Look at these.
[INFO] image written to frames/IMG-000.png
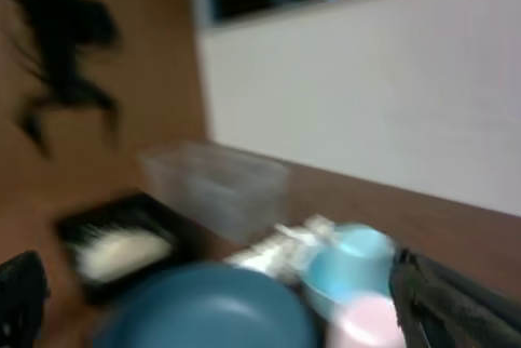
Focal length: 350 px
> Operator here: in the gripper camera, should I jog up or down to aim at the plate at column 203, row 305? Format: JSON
{"result": "down"}
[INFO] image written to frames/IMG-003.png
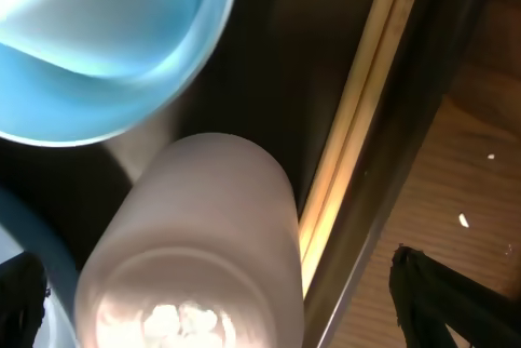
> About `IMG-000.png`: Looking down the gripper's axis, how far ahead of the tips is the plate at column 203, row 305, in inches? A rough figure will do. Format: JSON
{"result_in": 9}
